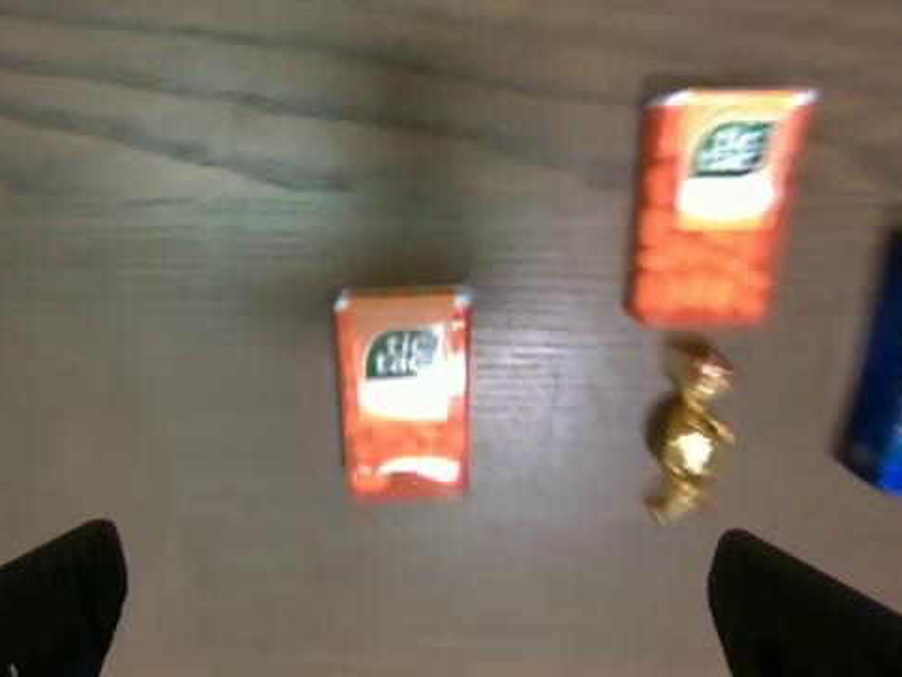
Operator: For someone facing the lens head-on, which arm, left or right, would have to reach across their body to touch the gold-wrapped sweet?
Robot: right
Operator: A card covers exactly one half of the image, left or right. Which half must it be if the gold-wrapped sweet is showing?
Robot: left
Operator: If a hook dragged the orange mint box at (x=720, y=132) horizontally until it lined up with the picture's centre, would it move left or right?
Robot: left
Operator: Which way should the gripper drift, right or left, to steer clear of the orange mint box at (x=720, y=132)?
Robot: left
